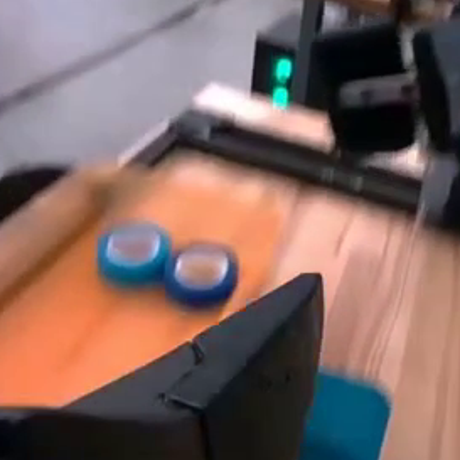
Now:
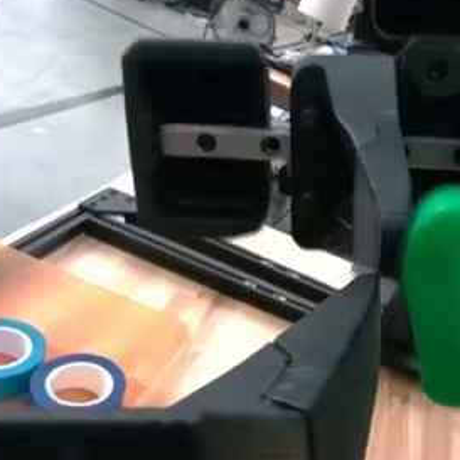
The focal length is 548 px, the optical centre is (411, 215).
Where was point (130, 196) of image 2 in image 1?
[211, 109]
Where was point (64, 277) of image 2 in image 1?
[173, 184]
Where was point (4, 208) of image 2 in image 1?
[107, 143]
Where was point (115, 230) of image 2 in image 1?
[204, 139]
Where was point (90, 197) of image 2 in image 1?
[177, 116]
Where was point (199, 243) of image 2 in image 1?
[278, 143]
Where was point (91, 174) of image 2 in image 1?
[173, 101]
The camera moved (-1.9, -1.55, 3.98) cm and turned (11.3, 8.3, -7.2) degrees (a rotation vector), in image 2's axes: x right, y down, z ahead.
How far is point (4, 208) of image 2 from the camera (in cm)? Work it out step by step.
Same point in image 1: (107, 143)
Lens distortion: too large to triangulate
Estimated depth ≈ 184.4 cm
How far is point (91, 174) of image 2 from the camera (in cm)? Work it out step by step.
Same point in image 1: (173, 101)
Lens distortion: small
With the camera's turn undone = (173, 101) rotated by (-11.3, -8.3, 7.2) degrees = (91, 171)
Parallax in y = 171 − 174 = -3 px, too small to triangulate
Estimated depth ≈ 227.6 cm
